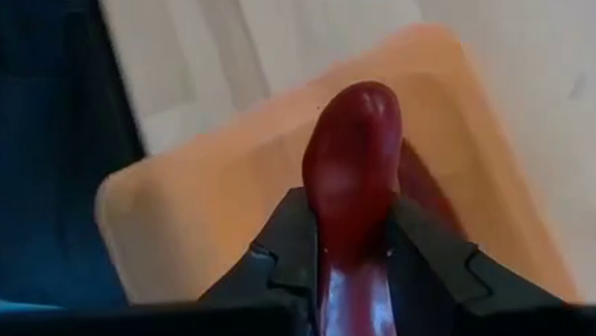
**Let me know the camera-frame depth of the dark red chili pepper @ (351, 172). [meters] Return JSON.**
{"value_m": 0.10}

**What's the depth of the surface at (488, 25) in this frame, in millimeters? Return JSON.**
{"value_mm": 217}

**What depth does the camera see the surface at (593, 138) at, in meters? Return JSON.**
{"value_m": 0.21}

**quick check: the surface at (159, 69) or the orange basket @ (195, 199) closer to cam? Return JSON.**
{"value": "orange basket @ (195, 199)"}

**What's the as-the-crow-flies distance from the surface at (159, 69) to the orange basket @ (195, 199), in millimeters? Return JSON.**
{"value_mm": 97}

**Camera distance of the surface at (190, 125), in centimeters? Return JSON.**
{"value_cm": 29}

